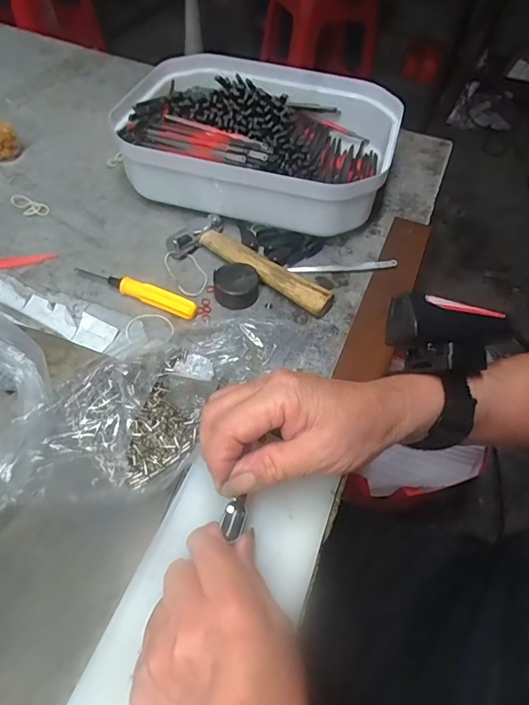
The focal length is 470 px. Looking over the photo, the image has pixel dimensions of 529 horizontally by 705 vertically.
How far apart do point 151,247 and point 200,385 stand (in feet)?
0.534

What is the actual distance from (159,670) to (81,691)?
0.064 m

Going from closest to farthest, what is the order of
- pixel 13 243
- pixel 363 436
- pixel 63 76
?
pixel 363 436 < pixel 13 243 < pixel 63 76

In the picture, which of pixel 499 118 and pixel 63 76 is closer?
pixel 63 76

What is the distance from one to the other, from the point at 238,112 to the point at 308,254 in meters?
0.167

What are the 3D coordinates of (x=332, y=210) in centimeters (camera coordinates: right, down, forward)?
(6.2, -12.9, 42.1)

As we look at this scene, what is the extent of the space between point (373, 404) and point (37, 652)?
222mm

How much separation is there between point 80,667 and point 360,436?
0.623 ft

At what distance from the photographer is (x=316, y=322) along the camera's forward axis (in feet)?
1.297

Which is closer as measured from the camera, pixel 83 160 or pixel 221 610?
pixel 221 610

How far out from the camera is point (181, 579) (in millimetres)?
231

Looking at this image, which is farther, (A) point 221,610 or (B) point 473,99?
(B) point 473,99

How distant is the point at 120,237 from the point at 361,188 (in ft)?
0.754

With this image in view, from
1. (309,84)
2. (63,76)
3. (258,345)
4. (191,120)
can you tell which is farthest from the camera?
(63,76)

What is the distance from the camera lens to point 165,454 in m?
0.308

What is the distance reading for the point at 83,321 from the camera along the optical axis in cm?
37.9

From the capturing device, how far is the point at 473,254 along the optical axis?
1.526m

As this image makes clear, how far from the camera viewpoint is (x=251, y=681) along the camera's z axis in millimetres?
192

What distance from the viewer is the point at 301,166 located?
1.596 ft

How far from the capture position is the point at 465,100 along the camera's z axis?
2.090 meters

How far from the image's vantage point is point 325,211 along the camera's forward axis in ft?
1.386

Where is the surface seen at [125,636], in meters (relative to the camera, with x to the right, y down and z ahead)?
(-0.072, 0.149, 0.243)

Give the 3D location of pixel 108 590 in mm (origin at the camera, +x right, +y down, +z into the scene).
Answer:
(-89, 136, 265)
